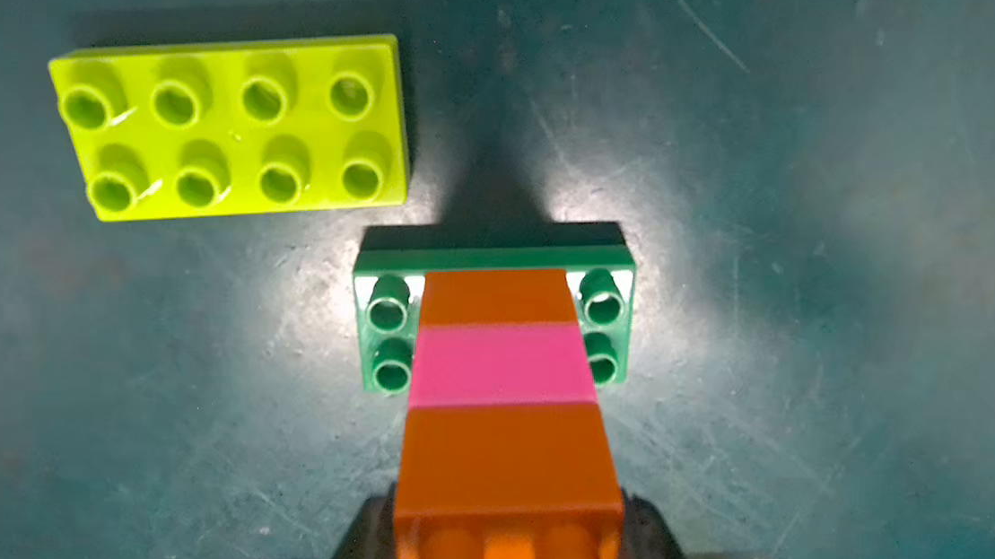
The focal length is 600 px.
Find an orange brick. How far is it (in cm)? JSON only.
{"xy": [469, 298], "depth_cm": 11.7}
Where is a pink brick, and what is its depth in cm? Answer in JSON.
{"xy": [523, 362], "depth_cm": 10.2}
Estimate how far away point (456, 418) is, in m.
0.091
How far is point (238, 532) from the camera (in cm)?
16.3
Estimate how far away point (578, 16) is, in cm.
11.3
